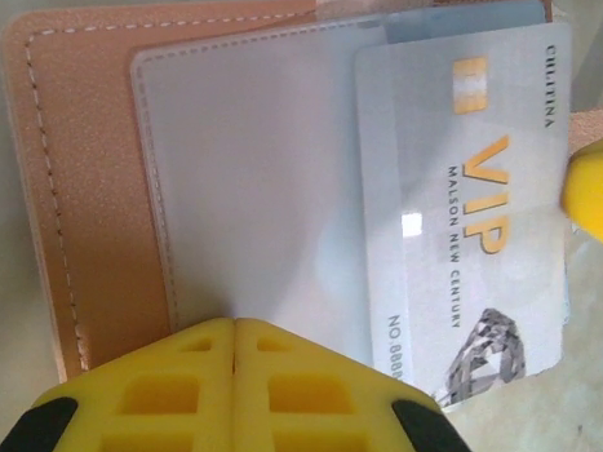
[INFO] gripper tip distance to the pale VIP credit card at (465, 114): 0.066 m
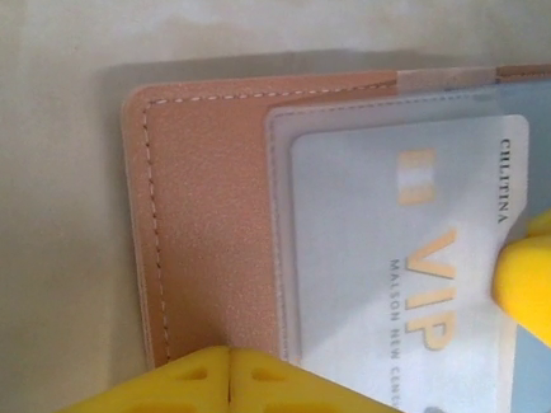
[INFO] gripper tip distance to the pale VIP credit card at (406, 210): 0.047 m
